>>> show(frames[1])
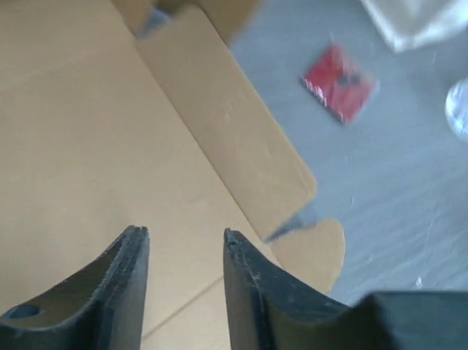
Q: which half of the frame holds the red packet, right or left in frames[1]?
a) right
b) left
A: a
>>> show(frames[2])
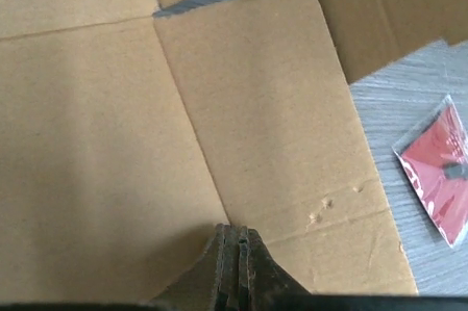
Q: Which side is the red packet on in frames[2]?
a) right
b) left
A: a
